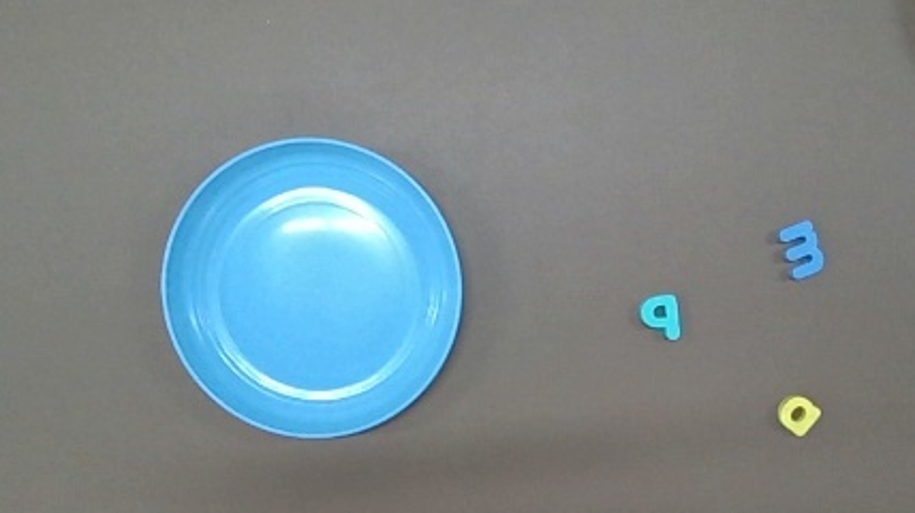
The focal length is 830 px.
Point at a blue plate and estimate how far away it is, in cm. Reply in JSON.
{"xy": [308, 276], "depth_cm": 56.0}
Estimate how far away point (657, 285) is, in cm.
57.3
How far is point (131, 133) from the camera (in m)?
0.556
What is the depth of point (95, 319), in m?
0.567
